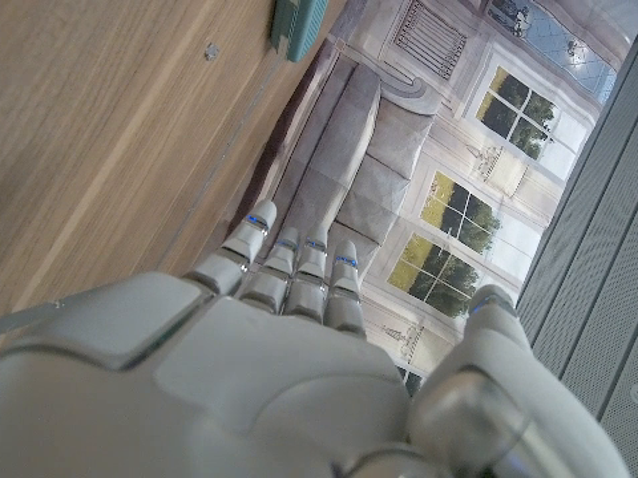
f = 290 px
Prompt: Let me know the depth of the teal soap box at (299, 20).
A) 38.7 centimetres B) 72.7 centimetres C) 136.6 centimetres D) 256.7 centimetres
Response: A) 38.7 centimetres

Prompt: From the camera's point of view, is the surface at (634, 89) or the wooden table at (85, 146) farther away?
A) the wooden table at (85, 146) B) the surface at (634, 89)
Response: B) the surface at (634, 89)

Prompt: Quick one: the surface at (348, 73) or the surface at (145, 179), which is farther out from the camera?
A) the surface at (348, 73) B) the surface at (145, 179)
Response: A) the surface at (348, 73)

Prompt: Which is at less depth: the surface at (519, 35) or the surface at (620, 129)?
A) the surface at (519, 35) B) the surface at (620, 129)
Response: A) the surface at (519, 35)

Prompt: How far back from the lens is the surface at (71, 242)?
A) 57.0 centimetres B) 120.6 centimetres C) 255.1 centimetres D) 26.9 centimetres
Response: D) 26.9 centimetres

